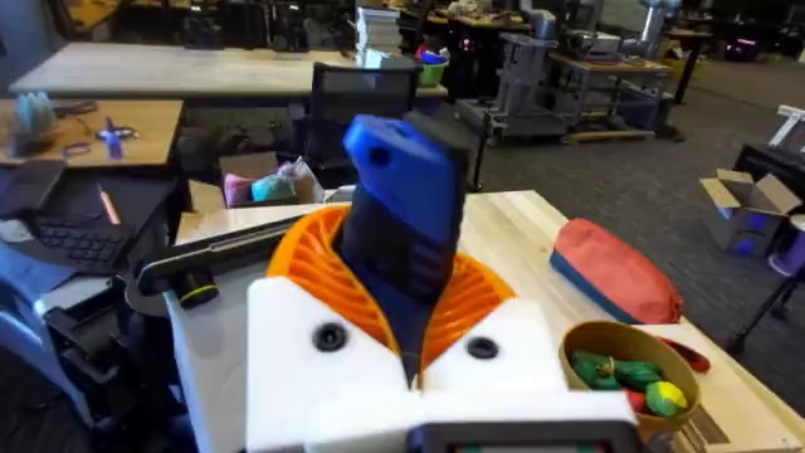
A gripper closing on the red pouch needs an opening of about 10.4 cm.
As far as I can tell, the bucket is 54.8 cm from the camera.
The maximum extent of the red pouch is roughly 23.4 cm.
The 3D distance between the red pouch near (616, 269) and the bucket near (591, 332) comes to 20.3 cm.
